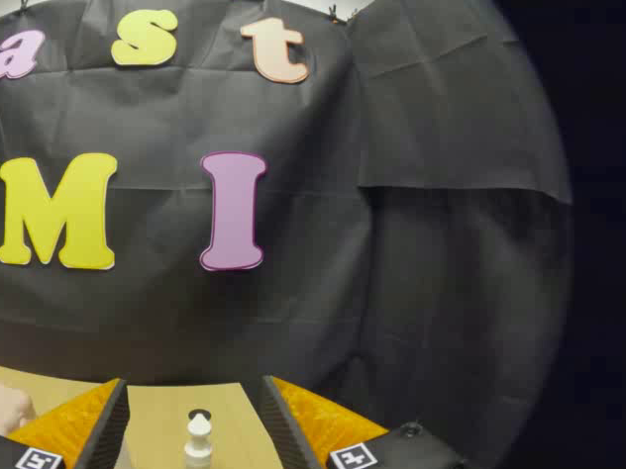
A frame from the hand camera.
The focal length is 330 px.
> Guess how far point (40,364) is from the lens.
54.9 centimeters.
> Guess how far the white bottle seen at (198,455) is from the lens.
33.8 centimeters.
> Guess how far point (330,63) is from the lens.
91.7 centimeters.
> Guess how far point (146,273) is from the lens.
68.3 centimeters.
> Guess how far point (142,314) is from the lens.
67.8 centimeters.
